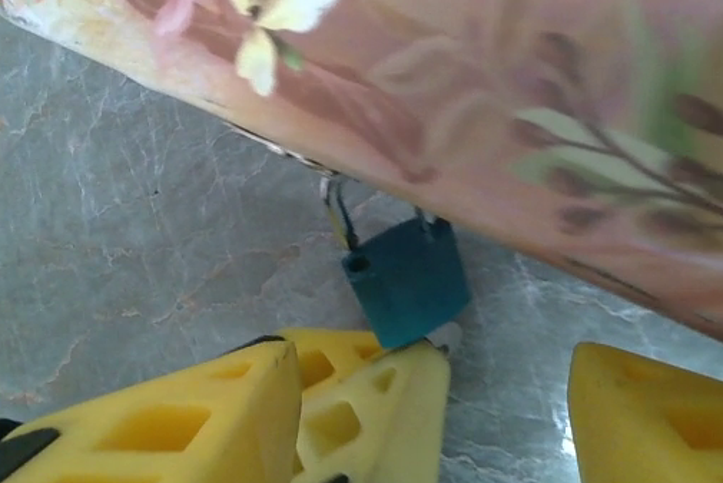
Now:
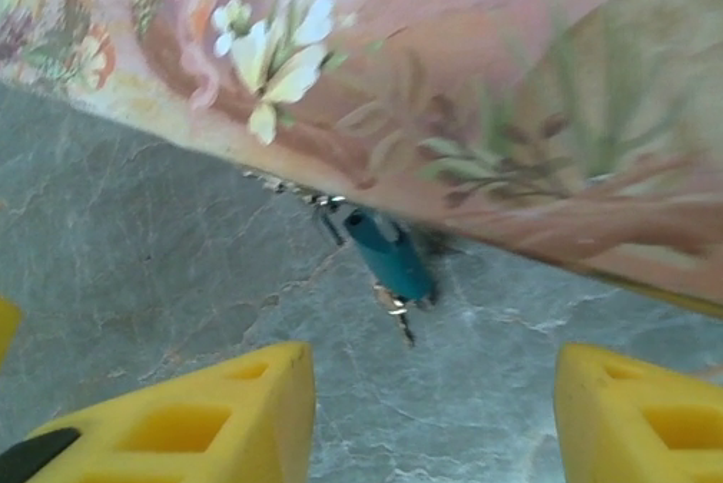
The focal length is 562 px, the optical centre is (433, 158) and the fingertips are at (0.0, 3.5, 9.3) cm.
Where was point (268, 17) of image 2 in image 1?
out of view
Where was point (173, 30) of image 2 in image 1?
out of view
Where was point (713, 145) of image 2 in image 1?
out of view
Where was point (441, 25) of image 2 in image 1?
out of view
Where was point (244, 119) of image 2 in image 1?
[230, 55]
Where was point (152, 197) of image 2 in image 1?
[156, 123]
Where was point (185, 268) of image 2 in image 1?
[195, 207]
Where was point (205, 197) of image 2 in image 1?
[213, 128]
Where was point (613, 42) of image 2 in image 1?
out of view
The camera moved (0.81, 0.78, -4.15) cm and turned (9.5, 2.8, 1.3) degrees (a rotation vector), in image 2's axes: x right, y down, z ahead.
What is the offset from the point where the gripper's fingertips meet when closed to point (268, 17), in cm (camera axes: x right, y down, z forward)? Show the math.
In image 1: out of view, so can't triangulate
Depth ≈ 12.1 cm
Right of the camera = (x − centre x) × depth ÷ focal length = (268 − 433) × 12.1 ÷ 562 = -3.6 cm
Down from the camera = (y − centre y) × depth ÷ focal length = (17 − 158) × 12.1 ÷ 562 = -3.0 cm
Offset = (right, down, depth) − fingertips = (-3.6, -3.0, 12.1) − (0.0, 3.5, 9.3) = (-3.6, -6.5, 2.8) cm
Would the fingertips close on that exact spot? no
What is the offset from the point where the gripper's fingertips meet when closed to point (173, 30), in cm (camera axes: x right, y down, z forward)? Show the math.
In image 1: out of view, so can't triangulate
Depth ≈ 13.5 cm
Right of the camera = (x − centre x) × depth ÷ focal length = (173 − 433) × 13.5 ÷ 562 = -6.2 cm
Down from the camera = (y − centre y) × depth ÷ focal length = (30 − 158) × 13.5 ÷ 562 = -3.1 cm
Offset = (right, down, depth) − fingertips = (-6.2, -3.1, 13.5) − (0.0, 3.5, 9.3) = (-6.2, -6.6, 4.2) cm
Would the fingertips close on that exact spot? no
